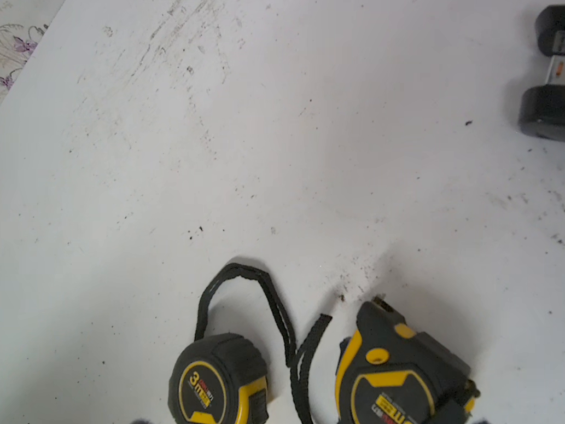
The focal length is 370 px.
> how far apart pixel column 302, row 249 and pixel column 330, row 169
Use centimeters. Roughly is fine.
Somewhere around 5 cm.
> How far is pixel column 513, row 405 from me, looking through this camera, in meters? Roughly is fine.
About 0.16 m from the camera.
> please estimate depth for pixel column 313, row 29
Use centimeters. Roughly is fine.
Looks like 25 cm.
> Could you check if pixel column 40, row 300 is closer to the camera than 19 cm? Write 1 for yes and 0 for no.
0
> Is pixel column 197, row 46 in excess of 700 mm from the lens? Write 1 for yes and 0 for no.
0
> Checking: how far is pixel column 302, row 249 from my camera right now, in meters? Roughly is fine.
It's roughly 0.23 m from the lens.
